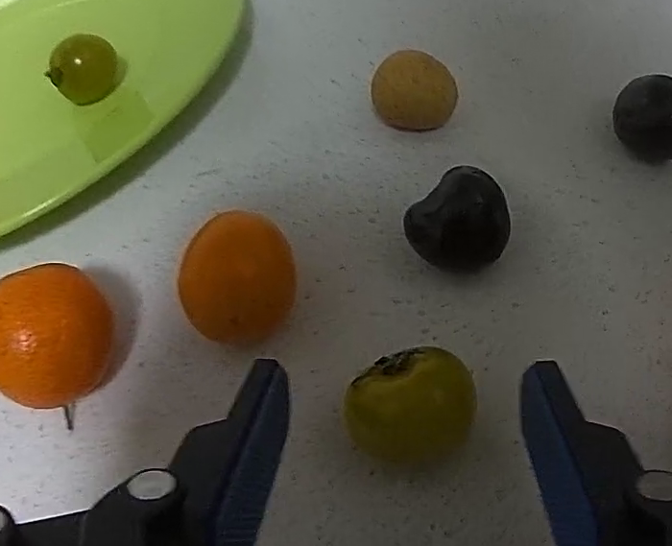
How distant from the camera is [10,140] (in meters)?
0.209

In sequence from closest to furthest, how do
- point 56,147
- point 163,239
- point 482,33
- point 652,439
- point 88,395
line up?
point 652,439 → point 88,395 → point 163,239 → point 56,147 → point 482,33

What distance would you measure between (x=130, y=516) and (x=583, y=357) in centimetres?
11.6

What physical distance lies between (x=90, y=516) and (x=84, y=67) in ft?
0.594

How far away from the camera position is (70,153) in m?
0.192

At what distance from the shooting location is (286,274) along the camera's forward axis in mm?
145

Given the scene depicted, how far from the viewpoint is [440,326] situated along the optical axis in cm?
15.2

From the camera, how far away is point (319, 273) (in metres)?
0.166

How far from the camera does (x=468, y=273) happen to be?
6.32 inches

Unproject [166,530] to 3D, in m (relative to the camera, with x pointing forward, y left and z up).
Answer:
(0.073, 0.024, -0.035)

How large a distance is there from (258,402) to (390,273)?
0.073 metres

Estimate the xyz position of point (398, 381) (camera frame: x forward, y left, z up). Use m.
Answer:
(0.120, -0.013, -0.022)

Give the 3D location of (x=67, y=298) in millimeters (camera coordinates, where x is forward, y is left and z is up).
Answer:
(133, 65, -7)

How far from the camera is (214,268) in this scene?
0.138m

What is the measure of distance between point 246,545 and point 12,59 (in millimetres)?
260

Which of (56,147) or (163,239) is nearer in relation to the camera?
(163,239)

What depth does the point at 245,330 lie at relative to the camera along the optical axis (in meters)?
0.141

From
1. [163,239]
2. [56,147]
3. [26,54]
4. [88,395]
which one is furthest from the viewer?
[26,54]

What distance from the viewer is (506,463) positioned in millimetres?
130

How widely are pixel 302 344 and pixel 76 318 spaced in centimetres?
5.8

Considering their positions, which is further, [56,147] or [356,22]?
[356,22]

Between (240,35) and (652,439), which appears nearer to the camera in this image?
(652,439)

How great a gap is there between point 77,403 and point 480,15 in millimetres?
215
